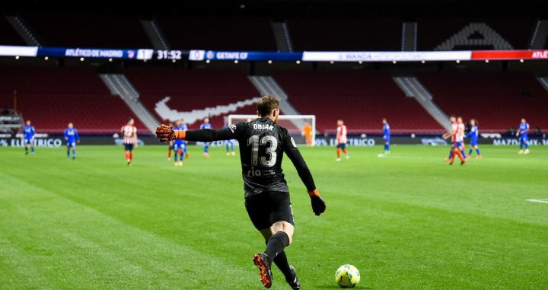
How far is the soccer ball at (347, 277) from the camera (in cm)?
810.9
